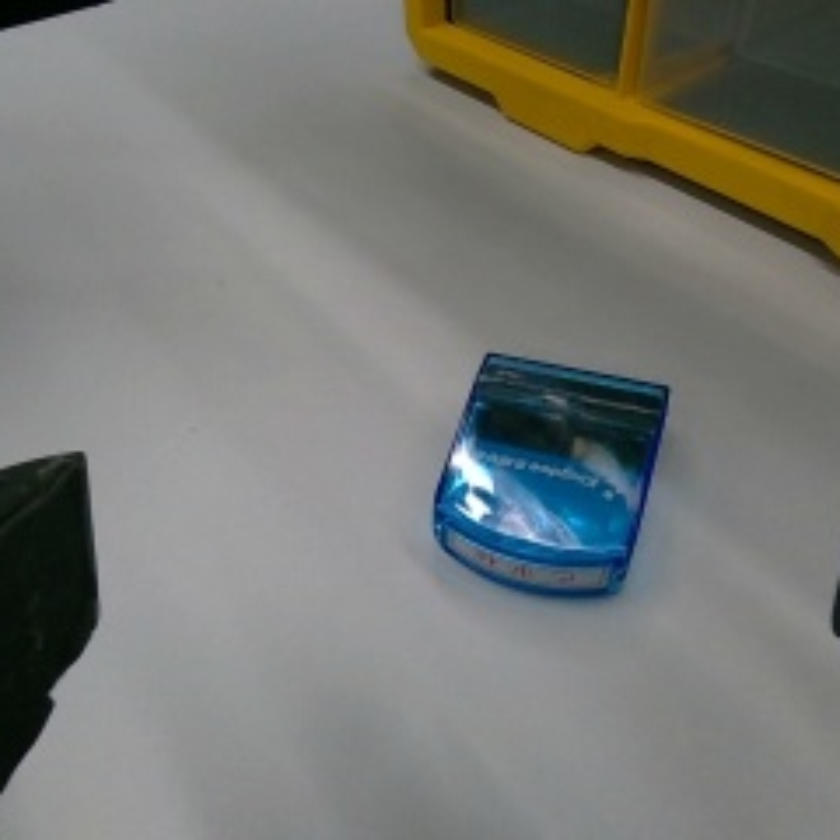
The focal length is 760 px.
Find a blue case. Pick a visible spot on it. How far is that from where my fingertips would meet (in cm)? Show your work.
Where the fingertips would meet: pixel (447, 464), depth ≈ 11.2 cm
Blue case: pixel (554, 474), depth ≈ 18.0 cm
Forward = object depth − fingertip depth = 18.0 − 11.2 = 6.8 cm
Right of the fingertips ≈ 3.1 cm
Down from the fingertips ≈ 0.6 cm
Straight-line distance = √(forward² + right² + down²) = √(6.8² + 3.1² + 0.6²) = 7.5 cm
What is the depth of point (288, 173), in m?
0.335
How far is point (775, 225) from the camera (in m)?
0.277
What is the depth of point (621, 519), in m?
0.172
